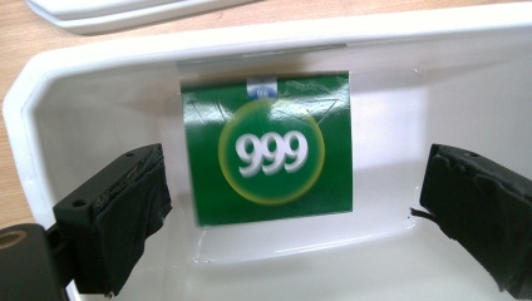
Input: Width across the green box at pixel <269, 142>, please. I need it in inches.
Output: 3.2 inches
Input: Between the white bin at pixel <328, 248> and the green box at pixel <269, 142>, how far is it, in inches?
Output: 6.1 inches
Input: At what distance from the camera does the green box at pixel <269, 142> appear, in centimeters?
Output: 13.4 centimeters
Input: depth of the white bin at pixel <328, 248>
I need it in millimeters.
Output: 246 millimeters
